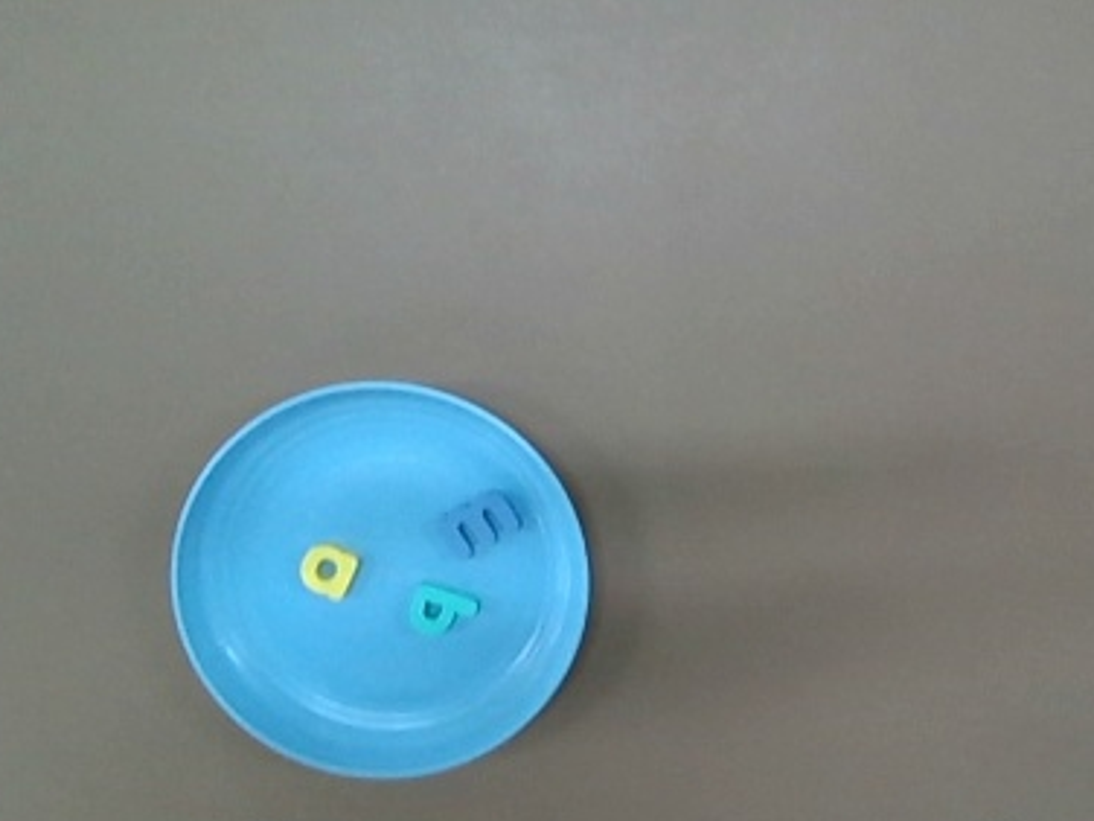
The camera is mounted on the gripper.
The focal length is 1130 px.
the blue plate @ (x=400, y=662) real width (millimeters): 198
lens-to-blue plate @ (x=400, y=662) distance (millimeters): 572
